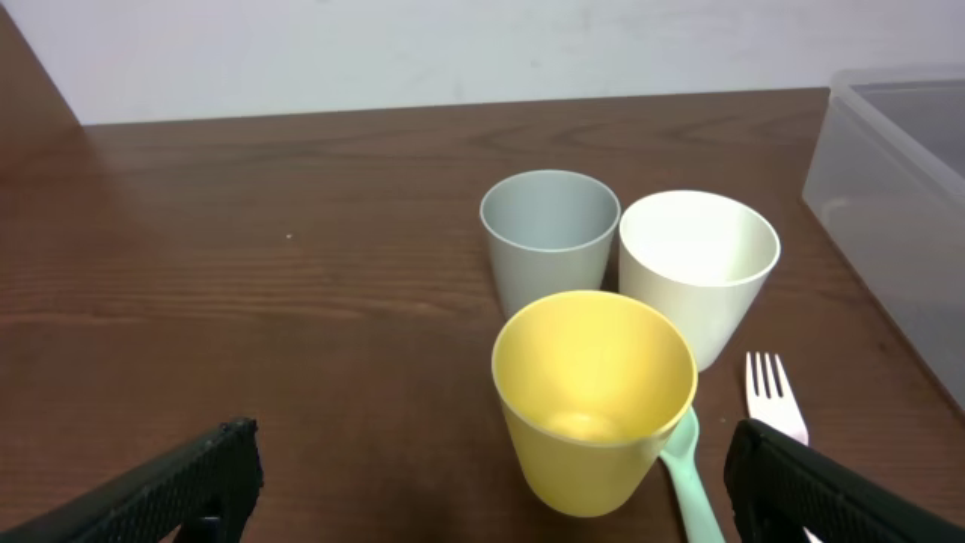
Prompt: Would the hand remain short of the container at pixel (885, 175) following a 17cm forward move along its axis?
Response: Yes.

Prompt: Check whether the end effector's approach axis comes within 4cm of the yellow cup at pixel (594, 368).
Response: No.

Prompt: Which side would I find the container at pixel (885, 175) on relative to my fingers, left or right? Tell me briefly.
Response: The answer is right.

